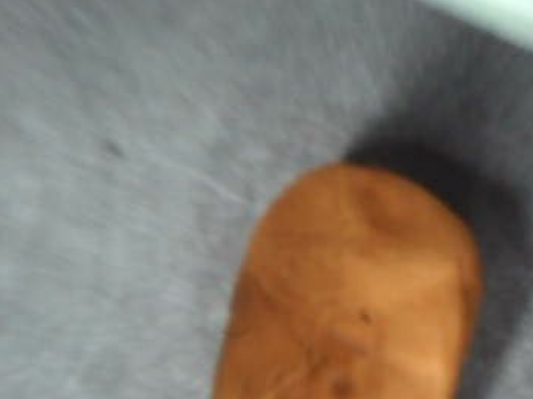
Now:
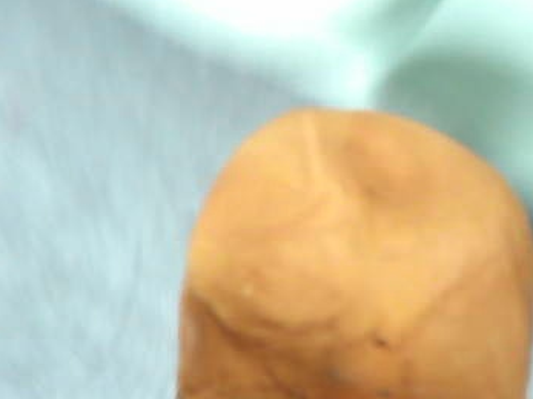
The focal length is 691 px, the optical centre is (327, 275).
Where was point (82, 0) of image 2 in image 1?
out of view
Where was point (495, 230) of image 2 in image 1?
moved
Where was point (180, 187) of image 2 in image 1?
[99, 98]
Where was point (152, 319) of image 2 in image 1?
[66, 262]
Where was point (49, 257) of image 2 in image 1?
out of view
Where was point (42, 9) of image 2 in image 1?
out of view
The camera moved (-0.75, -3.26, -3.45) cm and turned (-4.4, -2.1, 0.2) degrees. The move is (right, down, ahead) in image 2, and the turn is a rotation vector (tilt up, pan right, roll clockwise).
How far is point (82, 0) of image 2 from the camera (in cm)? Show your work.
Same point in image 1: out of view, so can't triangulate
Depth by eye ≈ 20.5 cm
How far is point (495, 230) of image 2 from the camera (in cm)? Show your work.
Same point in image 1: it moved, so can't triangulate
Depth by eye ≈ 8.6 cm
